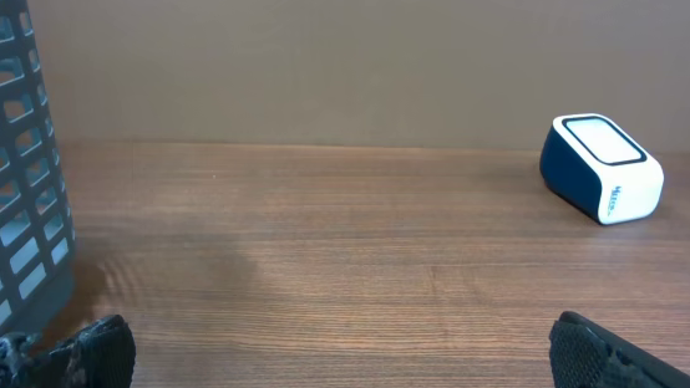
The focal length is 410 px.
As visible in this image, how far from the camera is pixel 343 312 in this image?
331 mm

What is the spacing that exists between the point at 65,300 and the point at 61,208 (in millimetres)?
80

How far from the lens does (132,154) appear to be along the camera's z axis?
0.59m

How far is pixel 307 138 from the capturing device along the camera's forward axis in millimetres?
626

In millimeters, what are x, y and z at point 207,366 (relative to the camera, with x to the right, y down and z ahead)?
(-97, 122, 284)

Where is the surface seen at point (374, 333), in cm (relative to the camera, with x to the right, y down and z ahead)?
(2.3, 10.8, 31.3)

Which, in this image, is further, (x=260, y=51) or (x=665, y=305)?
(x=260, y=51)

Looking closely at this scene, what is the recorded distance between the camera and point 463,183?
0.53 metres

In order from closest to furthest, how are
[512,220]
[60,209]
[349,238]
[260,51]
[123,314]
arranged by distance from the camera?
[60,209] → [123,314] → [349,238] → [512,220] → [260,51]

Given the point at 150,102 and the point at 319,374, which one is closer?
the point at 319,374

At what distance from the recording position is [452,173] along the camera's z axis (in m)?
0.55

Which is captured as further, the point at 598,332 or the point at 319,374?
the point at 319,374

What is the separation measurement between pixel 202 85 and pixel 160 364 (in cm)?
42.0

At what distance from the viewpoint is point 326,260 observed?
388 mm

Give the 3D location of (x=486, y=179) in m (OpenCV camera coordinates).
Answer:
(0.189, -0.019, 0.539)

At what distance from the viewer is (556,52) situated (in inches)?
21.82

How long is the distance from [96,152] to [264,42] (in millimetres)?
295

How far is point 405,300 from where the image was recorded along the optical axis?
1.129 ft

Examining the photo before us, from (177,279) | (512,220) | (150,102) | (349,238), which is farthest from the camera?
(150,102)

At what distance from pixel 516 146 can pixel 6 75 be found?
1.993 ft

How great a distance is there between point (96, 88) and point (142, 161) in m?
0.14

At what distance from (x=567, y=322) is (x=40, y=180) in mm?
316

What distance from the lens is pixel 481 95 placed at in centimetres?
58.7
